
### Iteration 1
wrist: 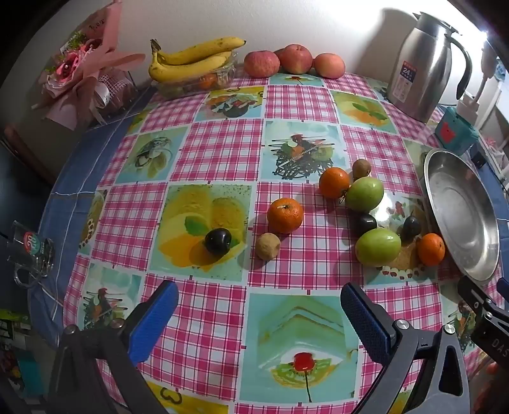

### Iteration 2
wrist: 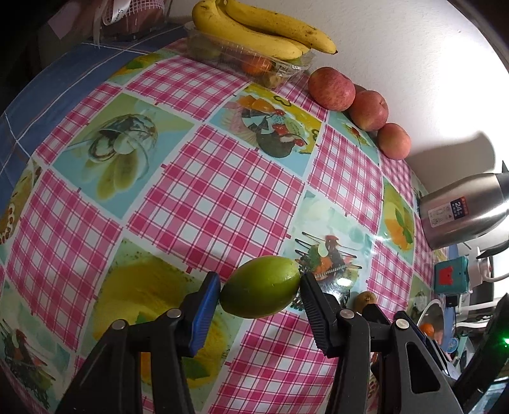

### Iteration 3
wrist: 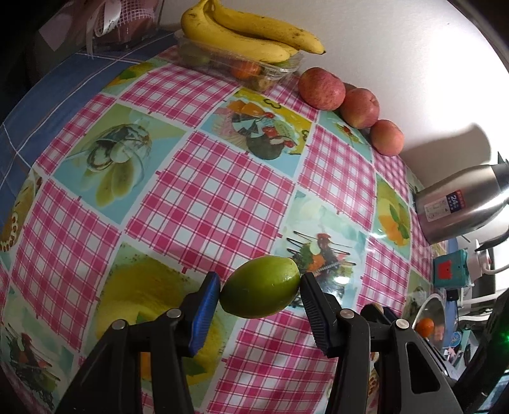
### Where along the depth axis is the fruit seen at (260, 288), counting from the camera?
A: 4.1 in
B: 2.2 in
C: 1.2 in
A

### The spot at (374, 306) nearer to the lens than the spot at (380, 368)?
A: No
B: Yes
A

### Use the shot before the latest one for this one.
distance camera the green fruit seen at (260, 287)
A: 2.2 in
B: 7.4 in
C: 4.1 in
C

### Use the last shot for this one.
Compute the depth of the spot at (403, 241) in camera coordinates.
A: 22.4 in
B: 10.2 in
B

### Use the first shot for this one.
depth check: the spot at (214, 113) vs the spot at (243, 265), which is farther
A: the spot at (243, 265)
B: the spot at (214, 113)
B

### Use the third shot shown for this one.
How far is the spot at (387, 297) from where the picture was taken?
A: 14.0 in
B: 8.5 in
B

